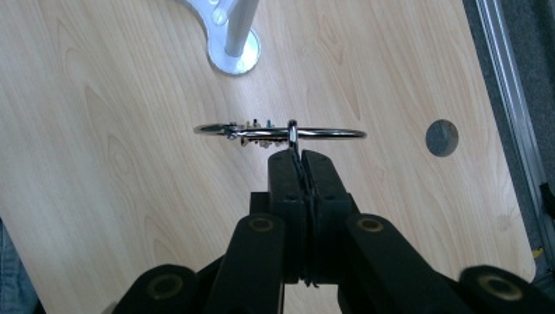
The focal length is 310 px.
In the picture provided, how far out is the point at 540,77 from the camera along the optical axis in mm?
1221

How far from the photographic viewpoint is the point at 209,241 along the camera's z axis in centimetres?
35.1

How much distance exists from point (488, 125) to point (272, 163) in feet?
1.428

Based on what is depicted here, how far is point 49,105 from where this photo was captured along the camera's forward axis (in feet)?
1.008

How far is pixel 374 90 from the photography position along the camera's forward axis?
384mm

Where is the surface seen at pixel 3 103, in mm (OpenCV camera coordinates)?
(-277, -55, 299)

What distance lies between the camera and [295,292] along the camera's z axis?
377mm

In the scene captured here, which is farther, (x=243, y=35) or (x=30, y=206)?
(x=30, y=206)

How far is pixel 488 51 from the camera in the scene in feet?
3.794

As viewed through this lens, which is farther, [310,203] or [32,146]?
[32,146]

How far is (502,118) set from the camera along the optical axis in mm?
1197

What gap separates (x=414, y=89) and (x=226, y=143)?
0.250 meters

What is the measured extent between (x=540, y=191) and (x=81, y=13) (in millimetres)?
1631

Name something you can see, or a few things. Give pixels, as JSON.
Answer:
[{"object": "key ring", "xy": [282, 132]}]

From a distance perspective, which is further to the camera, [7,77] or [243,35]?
[7,77]

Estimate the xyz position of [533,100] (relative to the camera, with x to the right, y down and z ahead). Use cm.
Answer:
(101.2, -22.5, 122.2)

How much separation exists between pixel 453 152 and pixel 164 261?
393 millimetres

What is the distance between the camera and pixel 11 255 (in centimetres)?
32.3
